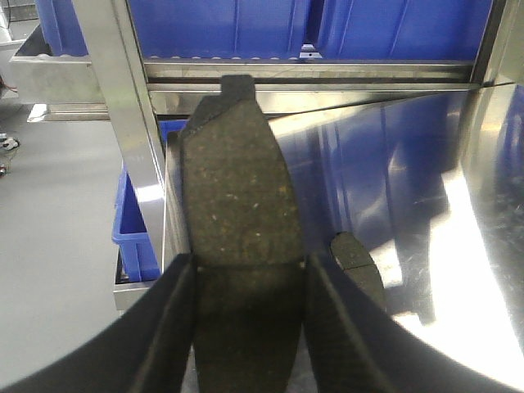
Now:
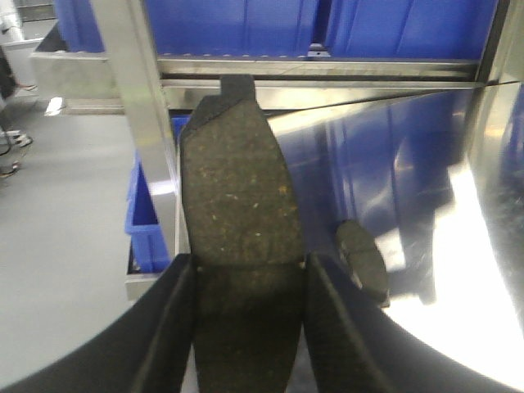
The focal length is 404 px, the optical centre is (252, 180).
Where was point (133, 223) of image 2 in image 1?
[121, 231]
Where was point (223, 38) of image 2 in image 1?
[212, 40]
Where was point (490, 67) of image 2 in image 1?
[486, 68]
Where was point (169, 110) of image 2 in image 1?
[157, 116]
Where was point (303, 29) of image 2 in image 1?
[295, 29]
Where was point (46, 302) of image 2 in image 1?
[35, 309]
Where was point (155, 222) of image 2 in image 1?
[143, 230]
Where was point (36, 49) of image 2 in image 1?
[17, 53]
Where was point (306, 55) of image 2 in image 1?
[298, 56]
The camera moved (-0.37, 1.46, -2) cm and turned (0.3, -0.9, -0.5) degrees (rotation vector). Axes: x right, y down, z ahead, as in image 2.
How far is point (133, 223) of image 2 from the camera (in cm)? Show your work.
In image 1: (121, 231)
Lens distortion: small
Corrected for the turn = (121, 231) rotated by (-0.3, 0.9, 0.5) degrees = (127, 232)
Parallax in y = 232 - 223 = 9 px, too small to triangulate
Estimated depth ≈ 91.7 cm
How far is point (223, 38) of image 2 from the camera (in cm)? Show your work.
In image 1: (212, 40)
Lens distortion: small
Corrected for the turn = (212, 40) rotated by (-0.3, 0.9, 0.5) degrees = (220, 42)
Parallax in y = 42 - 38 = 4 px, too small to triangulate
Estimated depth ≈ 74.5 cm
